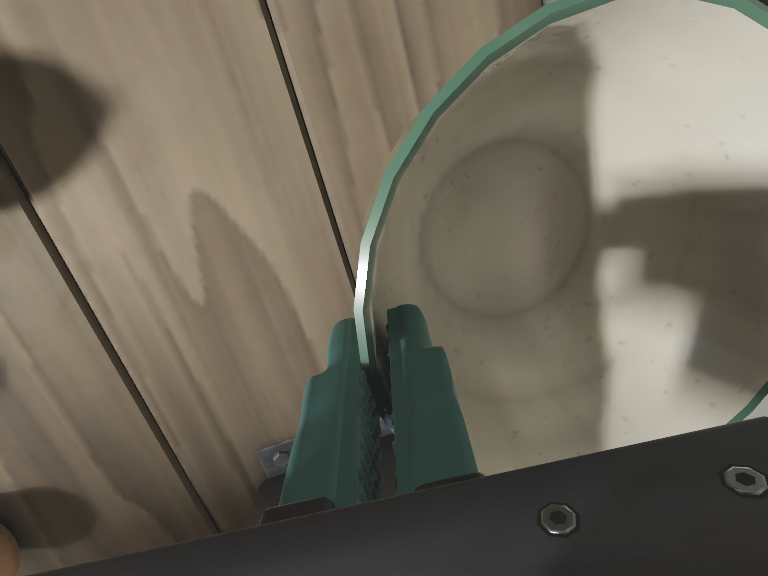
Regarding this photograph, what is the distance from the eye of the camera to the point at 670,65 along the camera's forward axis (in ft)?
0.463

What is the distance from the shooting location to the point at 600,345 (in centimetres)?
19.8

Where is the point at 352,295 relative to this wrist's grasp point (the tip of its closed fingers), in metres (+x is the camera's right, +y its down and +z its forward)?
(-0.020, -0.011, 0.149)

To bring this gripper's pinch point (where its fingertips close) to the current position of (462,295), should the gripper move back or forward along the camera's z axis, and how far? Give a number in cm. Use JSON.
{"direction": "forward", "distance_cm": 4.9}

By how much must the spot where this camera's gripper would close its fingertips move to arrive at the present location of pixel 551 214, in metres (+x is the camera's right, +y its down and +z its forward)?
(0.070, -0.047, 0.046)

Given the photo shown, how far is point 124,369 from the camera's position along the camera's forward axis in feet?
0.950

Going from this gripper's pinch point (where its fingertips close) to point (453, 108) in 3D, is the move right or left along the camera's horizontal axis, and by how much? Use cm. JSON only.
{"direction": "right", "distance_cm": 2.3}

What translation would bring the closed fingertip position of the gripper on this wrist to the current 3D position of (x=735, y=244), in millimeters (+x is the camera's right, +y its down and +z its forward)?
(125, -32, 15)

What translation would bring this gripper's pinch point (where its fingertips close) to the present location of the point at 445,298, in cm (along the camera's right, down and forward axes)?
(2.6, -1.2, 4.8)

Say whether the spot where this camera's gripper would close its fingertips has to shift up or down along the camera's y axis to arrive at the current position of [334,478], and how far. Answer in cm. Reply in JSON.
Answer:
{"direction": "down", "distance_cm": 1.9}

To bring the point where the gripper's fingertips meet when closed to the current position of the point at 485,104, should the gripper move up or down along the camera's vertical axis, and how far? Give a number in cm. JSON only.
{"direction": "up", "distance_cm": 7.8}

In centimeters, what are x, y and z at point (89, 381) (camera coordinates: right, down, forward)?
(-17.7, 5.6, 28.5)

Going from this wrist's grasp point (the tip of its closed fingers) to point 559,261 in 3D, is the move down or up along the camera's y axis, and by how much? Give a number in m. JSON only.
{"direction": "up", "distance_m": 0.028}

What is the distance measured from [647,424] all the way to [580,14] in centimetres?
13.8

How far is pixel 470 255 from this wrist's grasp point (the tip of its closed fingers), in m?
0.064

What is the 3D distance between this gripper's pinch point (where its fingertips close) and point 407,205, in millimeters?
50

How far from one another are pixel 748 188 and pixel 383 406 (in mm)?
141

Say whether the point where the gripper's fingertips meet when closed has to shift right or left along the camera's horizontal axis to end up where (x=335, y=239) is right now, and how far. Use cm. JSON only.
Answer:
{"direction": "left", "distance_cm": 2.9}

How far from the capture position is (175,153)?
25.2cm

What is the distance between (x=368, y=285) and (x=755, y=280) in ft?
0.459
